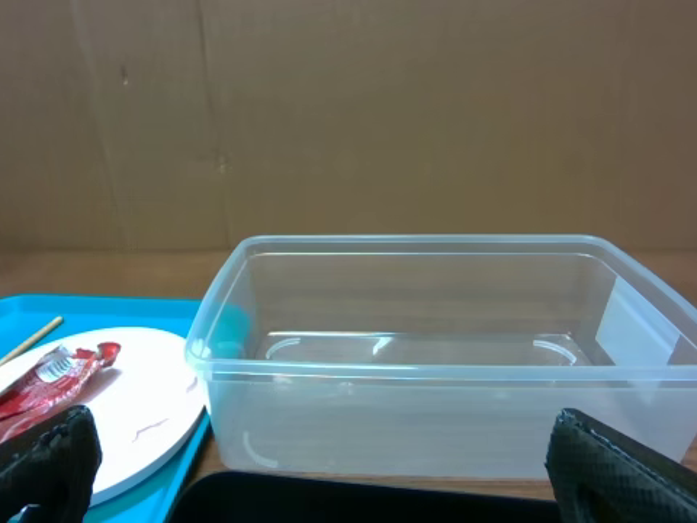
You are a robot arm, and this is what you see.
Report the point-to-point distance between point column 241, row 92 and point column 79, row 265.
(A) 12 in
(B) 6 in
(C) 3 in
(A) 12 in
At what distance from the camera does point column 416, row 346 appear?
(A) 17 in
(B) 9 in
(A) 17 in
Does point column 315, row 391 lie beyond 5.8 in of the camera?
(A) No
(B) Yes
(B) Yes
